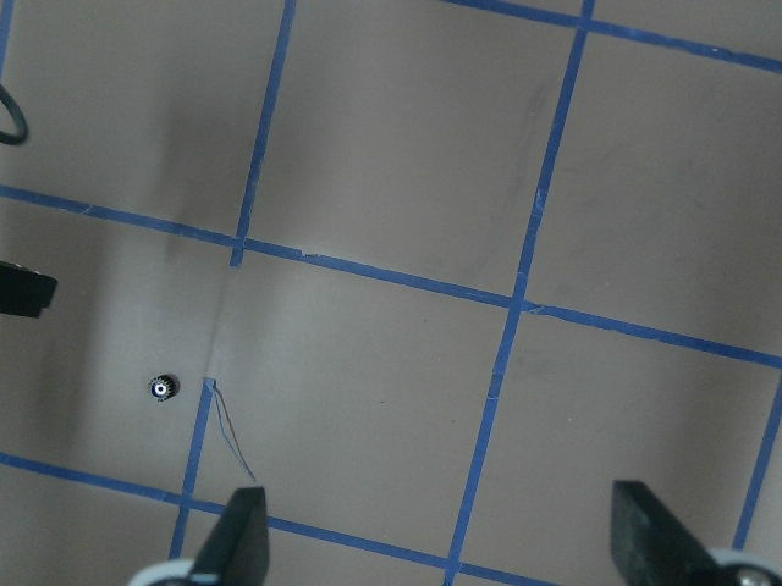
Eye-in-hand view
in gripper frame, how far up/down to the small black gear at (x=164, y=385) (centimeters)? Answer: The gripper should go 6.2 centimeters down.
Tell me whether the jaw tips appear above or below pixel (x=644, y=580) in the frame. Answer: In the frame, the jaw tips are above pixel (x=644, y=580).
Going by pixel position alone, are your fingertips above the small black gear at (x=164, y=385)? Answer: No.
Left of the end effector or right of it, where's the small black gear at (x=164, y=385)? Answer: Going by the photo, left.
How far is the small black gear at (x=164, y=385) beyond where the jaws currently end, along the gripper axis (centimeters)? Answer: The small black gear at (x=164, y=385): 33.8 centimeters.
